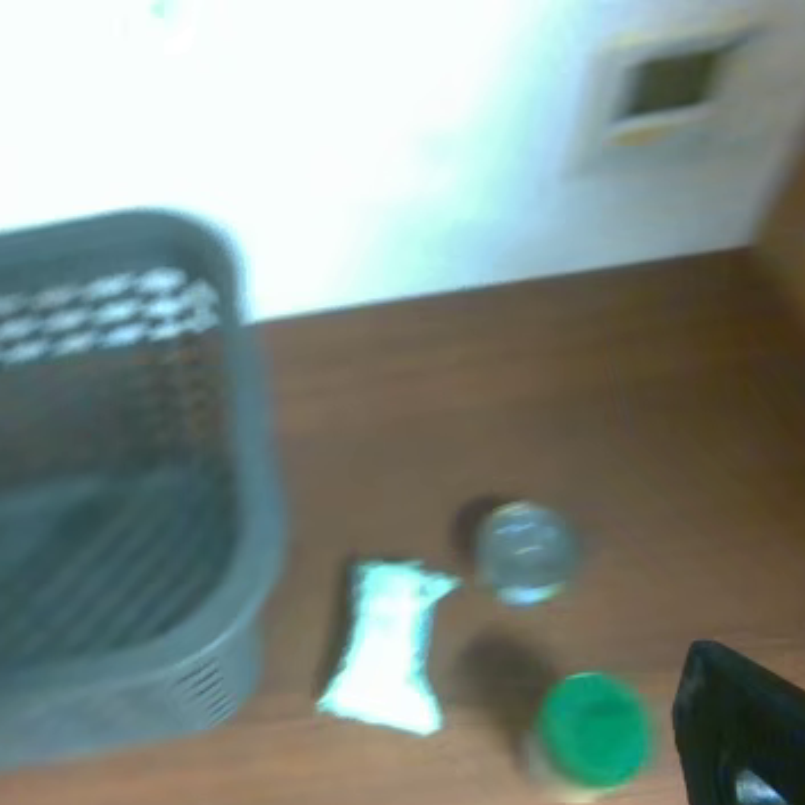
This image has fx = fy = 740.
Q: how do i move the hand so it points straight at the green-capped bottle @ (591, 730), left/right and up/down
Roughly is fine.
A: right by 18 centimetres, then down by 30 centimetres
